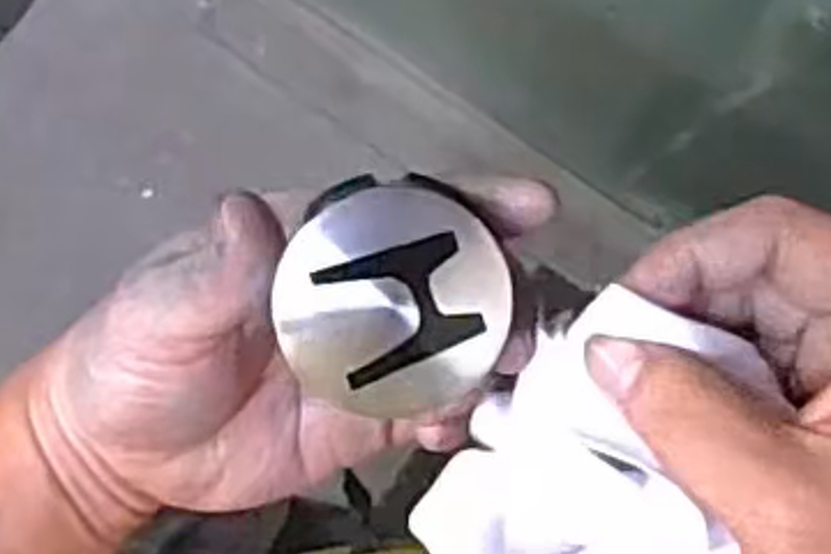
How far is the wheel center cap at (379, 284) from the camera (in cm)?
31.4
